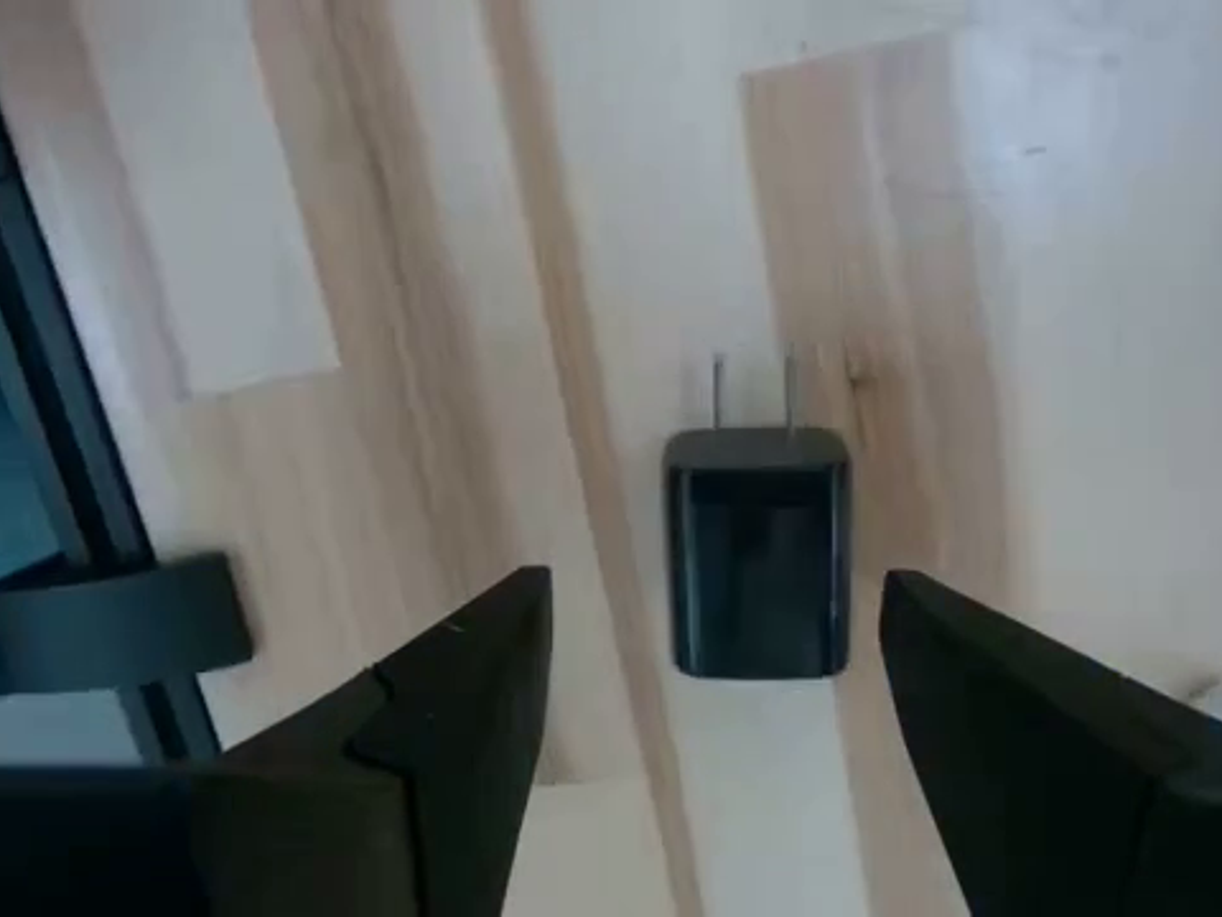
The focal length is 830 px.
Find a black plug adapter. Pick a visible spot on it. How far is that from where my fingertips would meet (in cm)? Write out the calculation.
Where the fingertips would meet: at (721, 604), depth ≈ 10.9 cm
Black plug adapter: at (759, 546), depth ≈ 13.1 cm
Ahead = object depth - fingertip depth = 13.1 - 10.9 = 2.2 cm
Right of the fingertips ≈ 0.8 cm
Down from the fingertips ≈ -0.5 cm
Straight-line distance = sqrt(ahead^2 + right^2 + down^2) = sqrt(2.2^2 + 0.8^2 + (-0.5)^2) = 2.4 cm
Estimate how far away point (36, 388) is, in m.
0.173
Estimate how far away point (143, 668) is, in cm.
17.5
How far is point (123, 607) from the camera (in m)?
0.173
